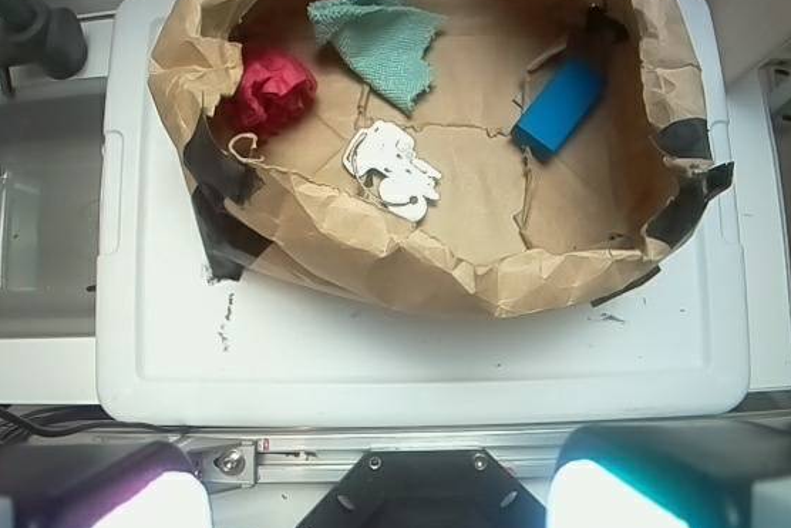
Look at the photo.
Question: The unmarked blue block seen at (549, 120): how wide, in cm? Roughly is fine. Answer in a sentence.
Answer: A grasp on the unmarked blue block seen at (549, 120) requires a jaw opening of about 3 centimetres.

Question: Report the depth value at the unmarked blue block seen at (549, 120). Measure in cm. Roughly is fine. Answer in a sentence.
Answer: The distance from the camera to the unmarked blue block seen at (549, 120) comes out to 28 centimetres.

